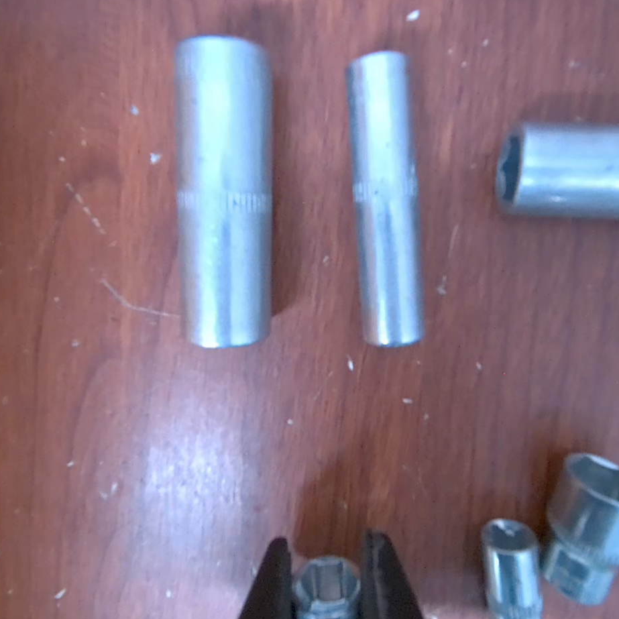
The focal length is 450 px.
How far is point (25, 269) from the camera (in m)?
0.10
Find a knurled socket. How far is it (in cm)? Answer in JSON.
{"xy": [604, 503], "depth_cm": 8.1}
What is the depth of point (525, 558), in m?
0.09
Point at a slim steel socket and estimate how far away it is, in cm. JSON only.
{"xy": [224, 68], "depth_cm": 7.2}
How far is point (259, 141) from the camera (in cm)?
7.7
